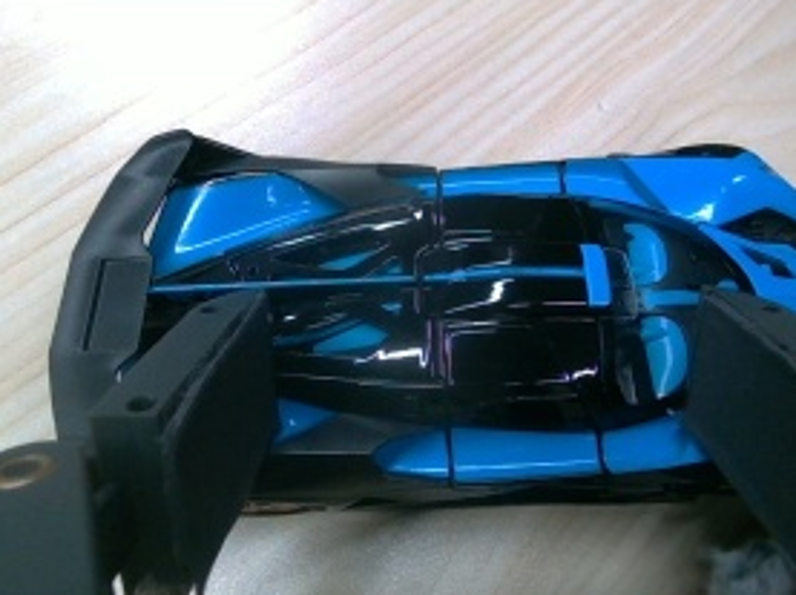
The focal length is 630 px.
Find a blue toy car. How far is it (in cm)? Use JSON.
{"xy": [484, 288], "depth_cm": 9.4}
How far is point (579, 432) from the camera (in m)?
0.106
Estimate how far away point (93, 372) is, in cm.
8.7
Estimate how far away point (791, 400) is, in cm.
7.4
